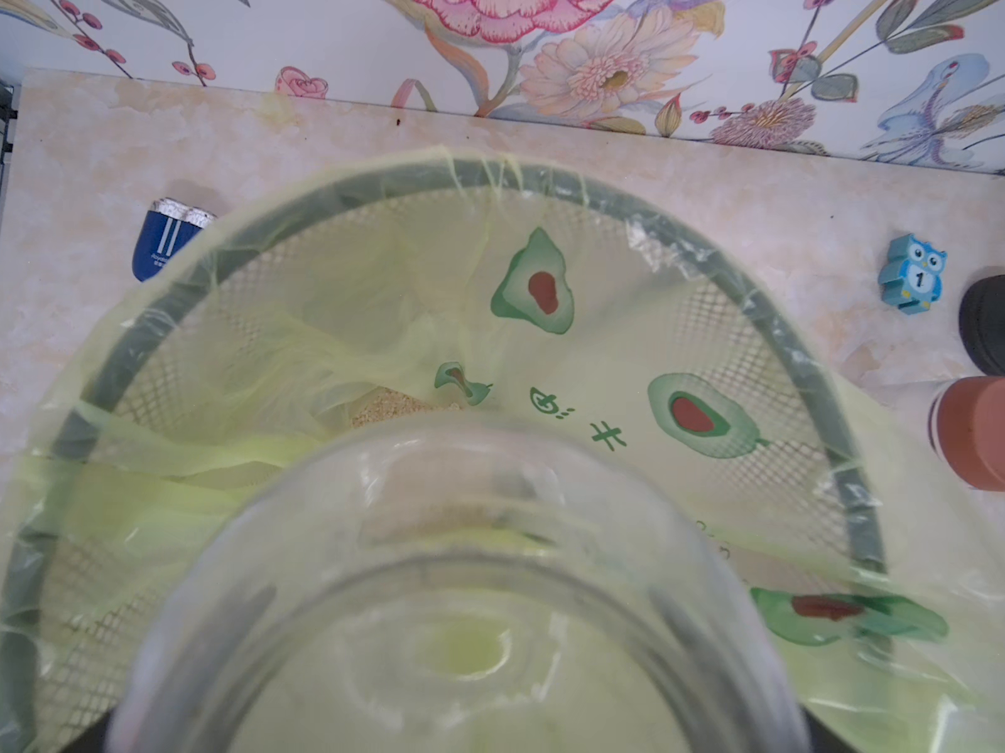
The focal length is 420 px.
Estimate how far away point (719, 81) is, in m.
0.37
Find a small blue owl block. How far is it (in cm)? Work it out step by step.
Pixel: (911, 286)
Opposite edges: (900, 310), (925, 242)
Apparent span = √((925 - 900)² + (310 - 242)²) = 72 px
True span ≈ 7.3 cm
Distance = focal length · true span / apparent span = 420 · 7.3 / 72 = 42.6 cm
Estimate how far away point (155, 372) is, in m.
0.11
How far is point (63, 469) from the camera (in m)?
0.10
